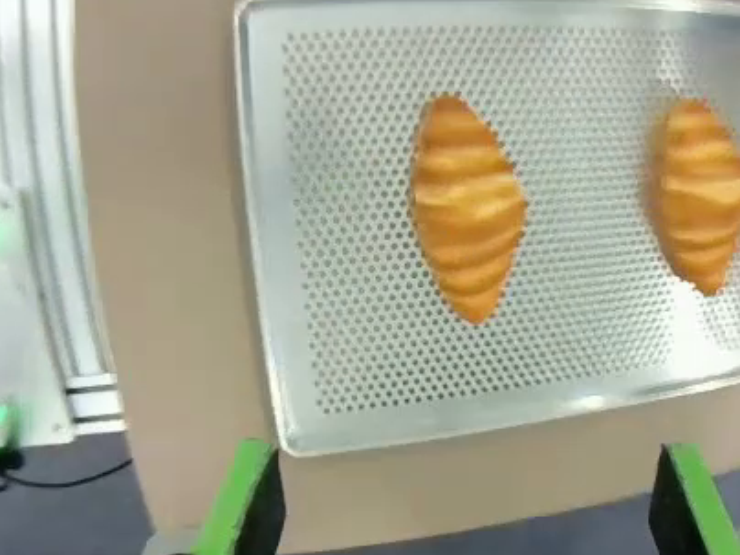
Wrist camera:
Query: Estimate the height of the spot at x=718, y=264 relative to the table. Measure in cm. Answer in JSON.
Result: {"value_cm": 3.9}
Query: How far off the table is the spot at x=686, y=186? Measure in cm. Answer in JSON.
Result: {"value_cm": 3.8}
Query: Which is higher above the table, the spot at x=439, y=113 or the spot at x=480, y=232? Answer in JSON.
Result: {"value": "spot at x=480, y=232"}
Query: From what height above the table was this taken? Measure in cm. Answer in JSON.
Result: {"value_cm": 42.8}
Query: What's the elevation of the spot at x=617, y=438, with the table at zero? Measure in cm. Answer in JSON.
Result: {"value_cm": 0.0}
